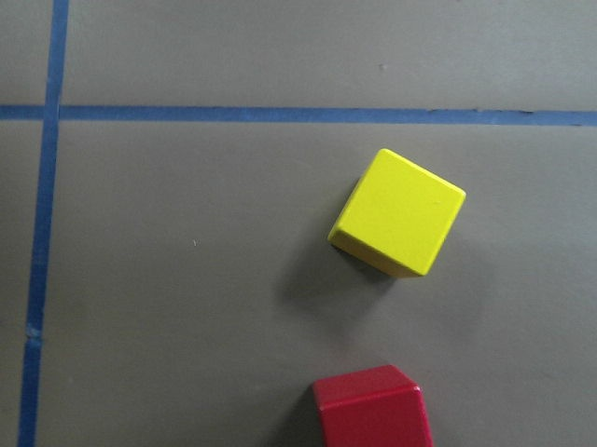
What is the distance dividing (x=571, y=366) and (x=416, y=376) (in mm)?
93

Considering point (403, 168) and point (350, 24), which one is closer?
point (403, 168)

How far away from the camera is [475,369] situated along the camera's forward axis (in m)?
0.25

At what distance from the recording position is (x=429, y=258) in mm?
210

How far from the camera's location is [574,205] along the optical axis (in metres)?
0.27

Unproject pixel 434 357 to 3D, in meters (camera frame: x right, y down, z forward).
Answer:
(0.079, 0.077, 0.253)

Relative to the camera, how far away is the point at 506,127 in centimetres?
27.4

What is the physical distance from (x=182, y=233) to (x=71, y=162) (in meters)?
0.08

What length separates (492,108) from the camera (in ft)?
0.90

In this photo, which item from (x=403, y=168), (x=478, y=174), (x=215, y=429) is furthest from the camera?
(x=478, y=174)

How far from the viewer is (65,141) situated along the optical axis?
263mm

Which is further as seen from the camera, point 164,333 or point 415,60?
point 415,60

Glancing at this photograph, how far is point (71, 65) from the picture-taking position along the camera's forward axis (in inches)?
10.58

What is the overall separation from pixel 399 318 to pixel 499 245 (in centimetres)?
7.6

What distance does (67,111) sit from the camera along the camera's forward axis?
26.5 centimetres

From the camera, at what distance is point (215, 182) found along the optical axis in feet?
0.86

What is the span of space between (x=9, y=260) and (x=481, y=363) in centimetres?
28.2

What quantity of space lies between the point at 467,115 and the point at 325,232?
0.12 meters

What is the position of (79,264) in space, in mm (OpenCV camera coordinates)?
(-128, 23, 253)

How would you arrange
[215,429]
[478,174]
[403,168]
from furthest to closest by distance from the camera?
[478,174]
[215,429]
[403,168]

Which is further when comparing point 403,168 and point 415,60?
point 415,60

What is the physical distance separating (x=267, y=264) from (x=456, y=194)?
4.42 inches

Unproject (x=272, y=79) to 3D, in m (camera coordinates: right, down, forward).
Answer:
(-0.016, -0.092, 0.272)
